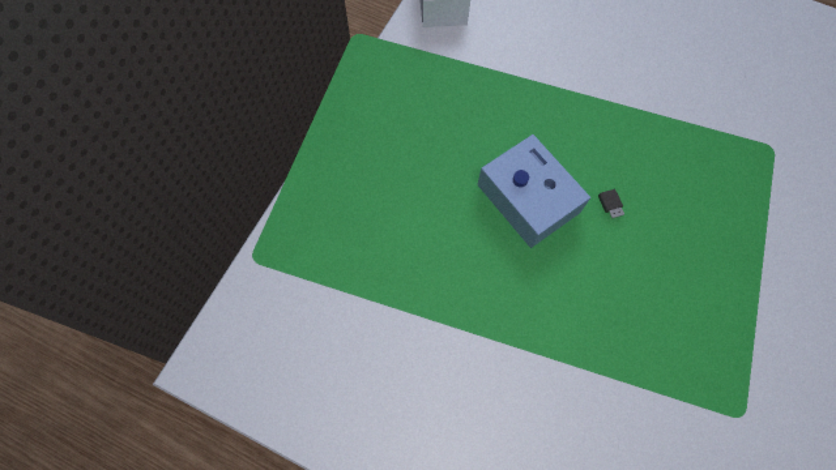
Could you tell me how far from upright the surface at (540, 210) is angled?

90 deg

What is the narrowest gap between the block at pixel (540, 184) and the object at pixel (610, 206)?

2.5 cm

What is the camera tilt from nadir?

21 deg

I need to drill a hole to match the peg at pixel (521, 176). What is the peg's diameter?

1.6 cm

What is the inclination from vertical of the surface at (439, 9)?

0 deg

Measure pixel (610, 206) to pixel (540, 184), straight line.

8.7 cm

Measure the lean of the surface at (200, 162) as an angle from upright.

0 deg

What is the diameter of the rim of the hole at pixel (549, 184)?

1.2 cm

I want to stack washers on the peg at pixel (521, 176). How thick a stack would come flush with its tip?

0.8 cm

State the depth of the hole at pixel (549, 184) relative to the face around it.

1.7 cm

